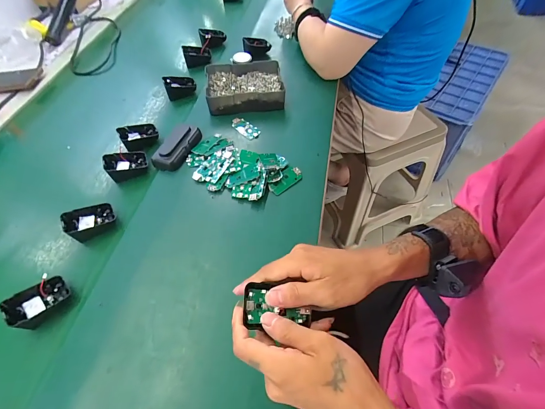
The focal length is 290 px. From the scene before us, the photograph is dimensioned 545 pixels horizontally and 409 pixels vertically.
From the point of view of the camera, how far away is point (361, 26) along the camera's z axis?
0.587 meters

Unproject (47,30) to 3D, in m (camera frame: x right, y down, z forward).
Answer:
(-0.644, -0.498, 0.818)

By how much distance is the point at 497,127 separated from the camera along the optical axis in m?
1.507

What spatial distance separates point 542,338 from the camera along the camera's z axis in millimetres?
231

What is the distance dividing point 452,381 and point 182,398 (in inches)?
12.74

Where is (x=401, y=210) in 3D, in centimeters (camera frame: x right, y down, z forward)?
(50.0, 2.2, 111.3)

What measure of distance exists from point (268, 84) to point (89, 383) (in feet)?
1.892

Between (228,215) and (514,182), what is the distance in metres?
0.366

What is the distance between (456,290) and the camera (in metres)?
0.297

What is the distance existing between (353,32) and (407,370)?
2.067 ft

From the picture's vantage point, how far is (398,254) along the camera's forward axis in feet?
1.007

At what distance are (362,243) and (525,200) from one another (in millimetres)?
904

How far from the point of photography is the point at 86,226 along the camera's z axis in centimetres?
44.5

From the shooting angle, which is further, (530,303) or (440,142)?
(440,142)

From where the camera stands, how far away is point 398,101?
29.07 inches

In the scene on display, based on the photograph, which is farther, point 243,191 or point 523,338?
point 243,191

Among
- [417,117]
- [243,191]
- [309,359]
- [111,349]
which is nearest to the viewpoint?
[309,359]

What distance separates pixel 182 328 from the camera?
0.365 m

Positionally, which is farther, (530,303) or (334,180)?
(334,180)

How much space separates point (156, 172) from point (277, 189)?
22.4cm

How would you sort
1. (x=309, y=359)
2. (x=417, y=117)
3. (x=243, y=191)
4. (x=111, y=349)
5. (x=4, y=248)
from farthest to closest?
(x=417, y=117), (x=4, y=248), (x=243, y=191), (x=111, y=349), (x=309, y=359)

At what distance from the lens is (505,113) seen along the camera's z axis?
1.547 metres

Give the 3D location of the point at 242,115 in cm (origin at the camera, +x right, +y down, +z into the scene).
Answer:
(-6.2, -18.3, 58.8)
